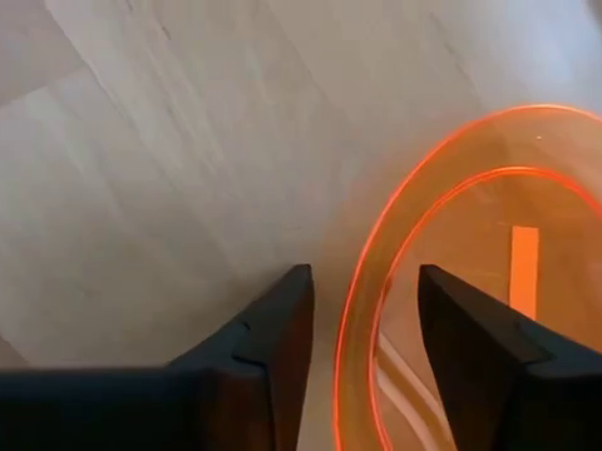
Query: Check whether the small translucent orange round plate at pixel <523, 271> lies at a greater depth than pixel <25, 322>.
a) No b) Yes
Result: b
Query: Give me the depth of pixel <310, 323>.
a) 3 centimetres b) 18 centimetres c) 6 centimetres d) 10 centimetres
Result: d
Query: Which is the far one, pixel <321, 139> or pixel <49, 41>?
a) pixel <49, 41> b) pixel <321, 139>
Result: b
Query: Compared with pixel <512, 60>, is pixel <177, 325> closer to the camera?
a) Yes b) No
Result: a
Query: How far back from the lens is pixel <592, 119>?
a) 15 centimetres b) 10 centimetres
Result: a
